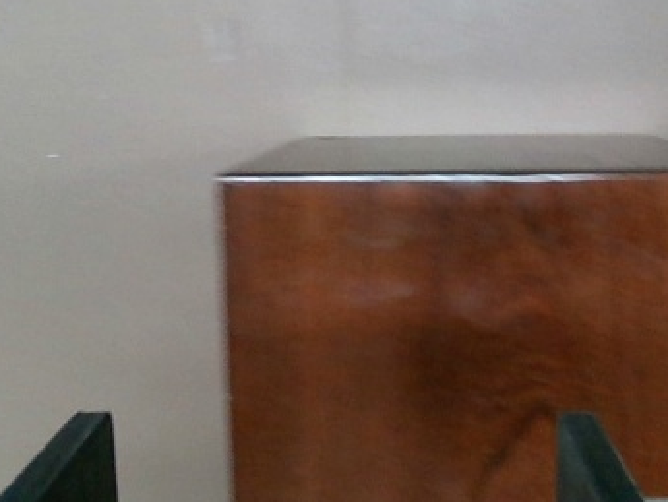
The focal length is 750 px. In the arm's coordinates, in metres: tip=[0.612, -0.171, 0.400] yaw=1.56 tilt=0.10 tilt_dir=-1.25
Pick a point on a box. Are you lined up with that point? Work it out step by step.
Box: pixel (475, 349)
Where the gripper would land: (403, 223)
Offset right in the picture ≈ 0.035 m
Offset up in the picture ≈ -0.064 m
Picture right, in the arm's axes = (cos(yaw), sin(yaw)) = (cos(1.56), sin(1.56)) = (0.011, 1.000)
Picture up, in the arm's axes = (-sin(yaw), cos(yaw)) = (-1.000, 0.011)
Move = offset right · picture right + offset up · picture up = 0.035 · (0.011, 1.000) + (-0.064) · (-1.000, 0.011) = (0.064, 0.034) m
New position = tip + move = (0.612, -0.171) + (0.064, 0.034) = (0.676, -0.137) m
Distance to move = √(0.064² + 0.034²) = 0.072 m
Lined up (within 0.02 m)? 0.072 ≥ 0.02, so no
